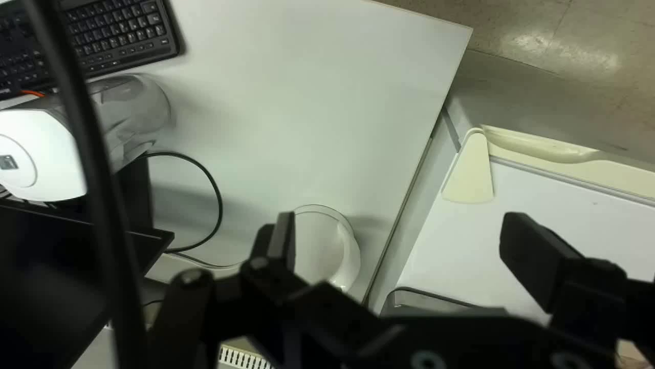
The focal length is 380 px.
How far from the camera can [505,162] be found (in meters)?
0.551

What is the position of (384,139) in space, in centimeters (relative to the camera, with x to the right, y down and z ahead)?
(10.9, -8.9, 71.9)

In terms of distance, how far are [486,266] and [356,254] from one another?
22.1cm

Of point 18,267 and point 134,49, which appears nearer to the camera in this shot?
point 18,267

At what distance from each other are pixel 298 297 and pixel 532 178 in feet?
1.835

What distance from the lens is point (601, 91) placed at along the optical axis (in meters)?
1.319

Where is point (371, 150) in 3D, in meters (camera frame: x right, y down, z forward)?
(0.085, -0.069, 0.734)

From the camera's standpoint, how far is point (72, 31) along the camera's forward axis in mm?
700

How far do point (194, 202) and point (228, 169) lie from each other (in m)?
0.136

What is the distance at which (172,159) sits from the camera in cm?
82.6

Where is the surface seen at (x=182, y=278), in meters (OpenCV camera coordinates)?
(-0.040, 0.026, 0.103)

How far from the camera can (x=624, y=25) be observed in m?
1.221

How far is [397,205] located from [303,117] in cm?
26.6

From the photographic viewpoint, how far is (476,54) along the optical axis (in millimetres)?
1276

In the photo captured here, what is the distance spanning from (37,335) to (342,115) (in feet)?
1.840

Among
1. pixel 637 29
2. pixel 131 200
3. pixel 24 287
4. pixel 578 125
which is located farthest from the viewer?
pixel 637 29

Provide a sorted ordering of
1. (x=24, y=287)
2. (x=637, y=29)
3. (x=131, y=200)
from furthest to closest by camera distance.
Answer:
(x=637, y=29)
(x=131, y=200)
(x=24, y=287)

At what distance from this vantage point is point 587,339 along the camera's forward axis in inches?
3.16

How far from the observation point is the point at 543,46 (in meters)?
1.280

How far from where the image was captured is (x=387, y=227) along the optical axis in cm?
81.3

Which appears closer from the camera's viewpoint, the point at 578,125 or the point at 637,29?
the point at 578,125

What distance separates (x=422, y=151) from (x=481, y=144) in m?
0.185

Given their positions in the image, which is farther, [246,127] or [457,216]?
[246,127]
